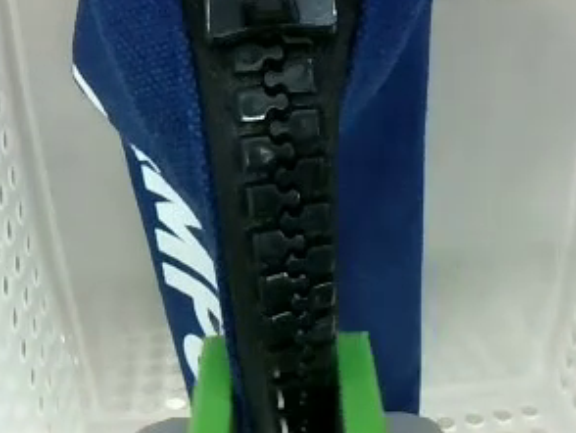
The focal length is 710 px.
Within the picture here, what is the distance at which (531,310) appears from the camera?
262 mm

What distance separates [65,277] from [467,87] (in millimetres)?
149

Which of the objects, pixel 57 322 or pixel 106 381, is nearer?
pixel 57 322

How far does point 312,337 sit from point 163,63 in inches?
2.05

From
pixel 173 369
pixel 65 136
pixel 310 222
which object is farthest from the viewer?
pixel 173 369

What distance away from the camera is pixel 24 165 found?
0.699ft

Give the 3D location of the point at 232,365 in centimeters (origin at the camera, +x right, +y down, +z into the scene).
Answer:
(-1.0, 2.7, 12.5)

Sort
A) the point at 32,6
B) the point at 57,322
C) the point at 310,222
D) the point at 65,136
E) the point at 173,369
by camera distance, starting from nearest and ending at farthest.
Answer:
the point at 310,222 → the point at 32,6 → the point at 65,136 → the point at 57,322 → the point at 173,369

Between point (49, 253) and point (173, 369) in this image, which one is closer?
point (49, 253)

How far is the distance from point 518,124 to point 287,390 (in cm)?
14.0

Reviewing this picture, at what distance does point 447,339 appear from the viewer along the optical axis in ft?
0.867

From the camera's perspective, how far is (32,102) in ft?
0.679

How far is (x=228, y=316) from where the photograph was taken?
12.0 cm

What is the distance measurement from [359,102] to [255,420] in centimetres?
5.9

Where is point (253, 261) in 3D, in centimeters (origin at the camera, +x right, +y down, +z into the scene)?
(-0.5, 0.7, 11.0)

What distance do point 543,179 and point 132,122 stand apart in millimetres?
156

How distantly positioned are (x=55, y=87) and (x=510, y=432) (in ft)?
0.687

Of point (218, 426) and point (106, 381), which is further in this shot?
point (106, 381)

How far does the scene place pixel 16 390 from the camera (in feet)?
0.663

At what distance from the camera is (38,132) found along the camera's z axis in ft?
0.695

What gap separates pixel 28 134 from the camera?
0.693ft

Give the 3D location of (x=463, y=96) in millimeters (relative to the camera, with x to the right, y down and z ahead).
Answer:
(55, -37, 217)

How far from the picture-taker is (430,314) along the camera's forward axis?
25.7 cm
